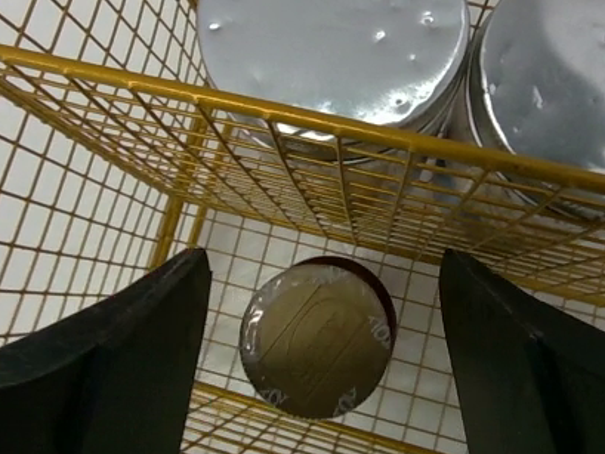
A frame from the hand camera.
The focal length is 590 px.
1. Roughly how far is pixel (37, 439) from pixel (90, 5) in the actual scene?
0.32m.
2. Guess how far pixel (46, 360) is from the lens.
0.08m.
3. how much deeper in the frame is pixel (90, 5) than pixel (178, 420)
0.21m.
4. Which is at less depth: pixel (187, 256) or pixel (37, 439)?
Pixel (37, 439).
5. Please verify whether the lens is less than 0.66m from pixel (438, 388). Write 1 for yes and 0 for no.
1
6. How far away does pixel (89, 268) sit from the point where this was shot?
0.31m.
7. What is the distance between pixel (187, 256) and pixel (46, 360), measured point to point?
0.06m.
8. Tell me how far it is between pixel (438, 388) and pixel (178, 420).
0.18m.
